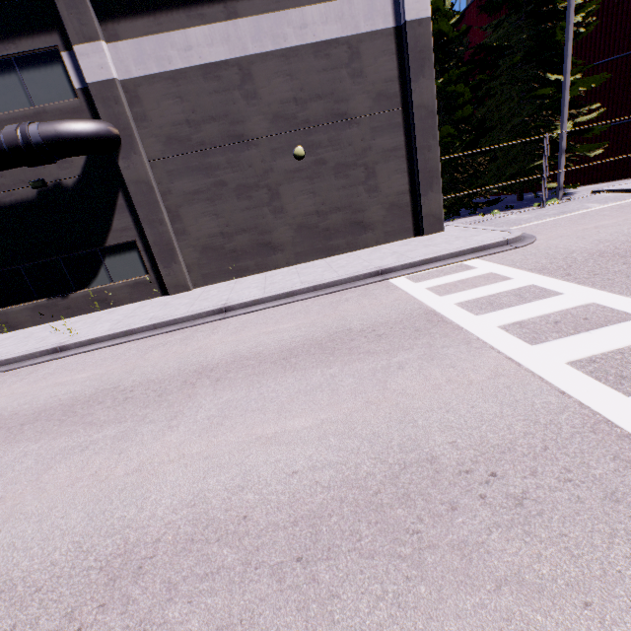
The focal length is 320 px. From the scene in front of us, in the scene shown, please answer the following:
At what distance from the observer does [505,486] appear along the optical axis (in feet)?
9.50

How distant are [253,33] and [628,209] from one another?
14.8m

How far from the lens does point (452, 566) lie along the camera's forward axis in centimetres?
240

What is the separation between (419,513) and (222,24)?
47.4ft

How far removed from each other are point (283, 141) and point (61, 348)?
1021 cm

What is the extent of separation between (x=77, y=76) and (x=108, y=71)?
44.7 inches

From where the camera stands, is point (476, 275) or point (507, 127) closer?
point (476, 275)

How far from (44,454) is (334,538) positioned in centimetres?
483

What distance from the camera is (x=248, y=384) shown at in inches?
219

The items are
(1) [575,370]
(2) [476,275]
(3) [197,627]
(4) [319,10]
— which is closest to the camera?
(3) [197,627]

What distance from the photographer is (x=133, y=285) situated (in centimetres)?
1290

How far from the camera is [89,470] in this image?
4297 mm

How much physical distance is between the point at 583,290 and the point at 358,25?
1146 centimetres

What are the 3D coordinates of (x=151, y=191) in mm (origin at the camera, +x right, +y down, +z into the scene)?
(-6077, -4581, 11680)

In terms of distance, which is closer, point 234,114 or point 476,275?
point 476,275

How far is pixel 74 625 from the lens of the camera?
8.41 feet

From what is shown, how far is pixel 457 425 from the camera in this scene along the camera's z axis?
3.69 meters

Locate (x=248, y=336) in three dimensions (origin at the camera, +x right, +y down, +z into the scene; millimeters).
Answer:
(-1617, 515, 7668)

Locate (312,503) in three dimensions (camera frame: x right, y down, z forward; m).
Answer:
(-0.03, 1.87, 3.14)

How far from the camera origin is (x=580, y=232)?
33.3ft

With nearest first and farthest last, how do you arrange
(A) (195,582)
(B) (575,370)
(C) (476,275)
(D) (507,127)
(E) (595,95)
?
(A) (195,582) → (B) (575,370) → (C) (476,275) → (D) (507,127) → (E) (595,95)

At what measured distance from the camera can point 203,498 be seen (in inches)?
137

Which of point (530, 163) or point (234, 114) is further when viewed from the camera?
point (530, 163)
